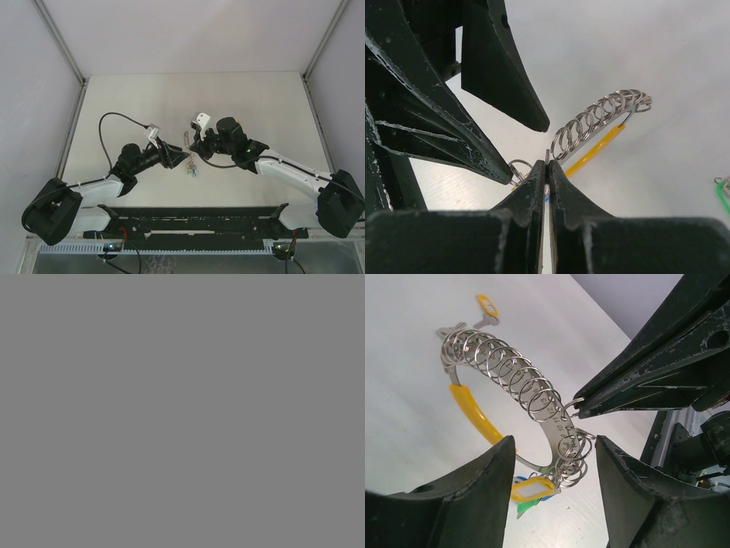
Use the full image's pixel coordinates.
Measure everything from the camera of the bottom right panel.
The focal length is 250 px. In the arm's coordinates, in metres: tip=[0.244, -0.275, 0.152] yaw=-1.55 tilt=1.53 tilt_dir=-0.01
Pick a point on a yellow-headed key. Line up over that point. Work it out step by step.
Yellow-headed key: pixel (485, 305)
Spot straight below the gripper: (480, 502)
Offset right in the picture: about -0.050 m (measured in the arm's xy plane; from this camera angle, the point appears right of the landing spot)
Offset up in the picture: about 0.306 m
Picture right, in the arm's axes = (cos(yaw), sin(yaw)) = (cos(-1.55), sin(-1.55)) = (0.021, -1.000)
Picture up, in the arm's axes = (-sin(yaw), cos(yaw)) = (1.000, 0.021)
Move = offset right * picture right + offset up * picture up = -0.050 * (0.021, -1.000) + 0.306 * (1.000, 0.021) = (0.305, 0.056) m
Goal = tip + move = (0.244, -0.275) + (0.305, 0.056) = (0.549, -0.219) m
Distance to move = sqrt(0.305^2 + 0.056^2) = 0.310 m
Lined up before moving (within 0.02 m)? 0.310 >= 0.02, so no
